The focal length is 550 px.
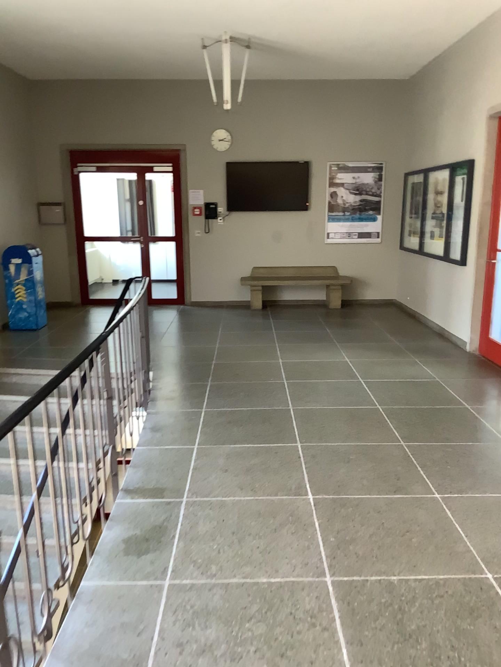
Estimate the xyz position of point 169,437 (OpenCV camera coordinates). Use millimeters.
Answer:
(-553, 774, 3842)

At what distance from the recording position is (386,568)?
2414mm

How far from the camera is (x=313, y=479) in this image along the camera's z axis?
3.20 meters

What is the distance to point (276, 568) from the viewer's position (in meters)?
2.42

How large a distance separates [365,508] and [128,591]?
1.26 metres

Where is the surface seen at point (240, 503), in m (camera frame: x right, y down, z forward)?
(-0.05, 0.95, 2.97)

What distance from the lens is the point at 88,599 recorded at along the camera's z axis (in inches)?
88.2

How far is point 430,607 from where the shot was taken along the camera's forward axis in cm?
218

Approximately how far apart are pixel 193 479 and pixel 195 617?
1.14m

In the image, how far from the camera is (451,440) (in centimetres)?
368

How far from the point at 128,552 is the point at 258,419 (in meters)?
1.73

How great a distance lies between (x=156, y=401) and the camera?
455cm

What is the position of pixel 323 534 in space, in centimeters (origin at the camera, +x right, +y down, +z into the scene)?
(36, 100, 267)

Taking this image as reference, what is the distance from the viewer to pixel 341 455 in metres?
3.49

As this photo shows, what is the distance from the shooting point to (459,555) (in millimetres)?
2488
